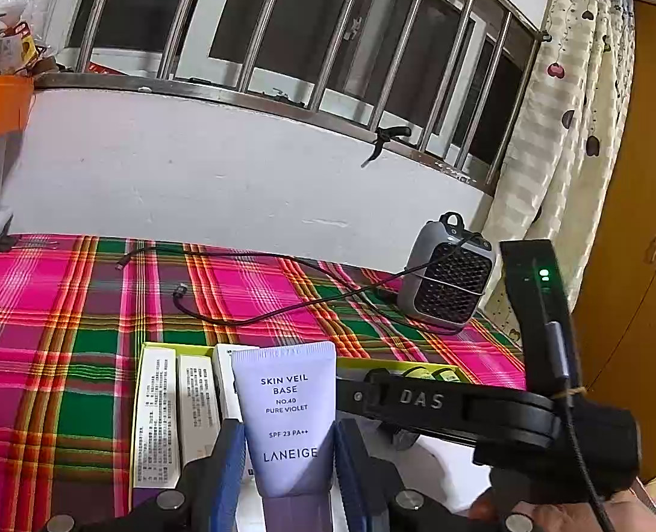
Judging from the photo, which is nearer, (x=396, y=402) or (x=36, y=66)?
(x=396, y=402)

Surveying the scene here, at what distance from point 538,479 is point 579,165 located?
1004mm

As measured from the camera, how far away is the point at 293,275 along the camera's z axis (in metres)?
0.487

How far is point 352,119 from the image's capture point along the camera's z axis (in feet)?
2.549

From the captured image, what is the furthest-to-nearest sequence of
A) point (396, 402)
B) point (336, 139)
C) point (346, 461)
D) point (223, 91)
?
point (336, 139) → point (223, 91) → point (396, 402) → point (346, 461)

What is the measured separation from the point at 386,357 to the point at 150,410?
0.844 ft

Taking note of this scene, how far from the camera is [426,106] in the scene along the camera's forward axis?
2.733 ft

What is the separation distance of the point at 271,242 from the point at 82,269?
417mm

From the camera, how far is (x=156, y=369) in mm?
194

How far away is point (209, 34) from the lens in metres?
0.568

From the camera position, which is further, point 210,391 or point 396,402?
point 210,391

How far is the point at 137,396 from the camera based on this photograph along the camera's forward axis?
17.1 centimetres

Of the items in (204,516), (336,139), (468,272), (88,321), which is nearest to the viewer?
(204,516)

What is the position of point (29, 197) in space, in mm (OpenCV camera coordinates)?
(-489, -143, 467)

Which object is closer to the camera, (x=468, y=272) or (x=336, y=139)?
(x=468, y=272)

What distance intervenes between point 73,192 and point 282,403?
591mm

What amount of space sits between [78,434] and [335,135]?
2.151ft

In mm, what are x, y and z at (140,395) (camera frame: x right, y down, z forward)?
(-101, 68, 172)

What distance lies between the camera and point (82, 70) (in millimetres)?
441

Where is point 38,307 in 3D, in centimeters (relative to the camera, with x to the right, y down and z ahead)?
(-25.8, 2.6, 25.6)

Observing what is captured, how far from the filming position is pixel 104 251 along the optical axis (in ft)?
1.272

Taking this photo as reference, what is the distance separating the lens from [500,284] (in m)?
0.927

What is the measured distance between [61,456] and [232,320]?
20.6cm
